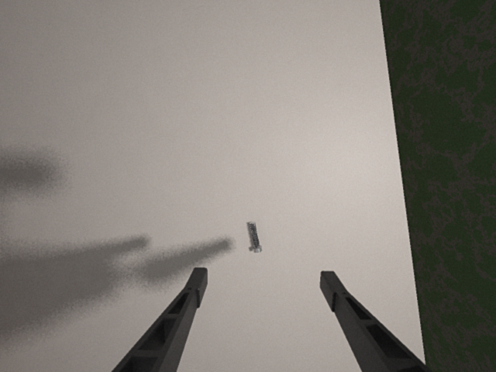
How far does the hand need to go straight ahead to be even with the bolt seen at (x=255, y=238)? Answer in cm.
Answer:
11.7
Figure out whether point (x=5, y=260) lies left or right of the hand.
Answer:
left
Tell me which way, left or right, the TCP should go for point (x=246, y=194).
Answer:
left
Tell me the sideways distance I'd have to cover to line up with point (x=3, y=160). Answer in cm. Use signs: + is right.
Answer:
-32.9
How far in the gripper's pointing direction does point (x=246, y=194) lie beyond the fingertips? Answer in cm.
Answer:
13.0
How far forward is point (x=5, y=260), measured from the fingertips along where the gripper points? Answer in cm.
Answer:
12.6
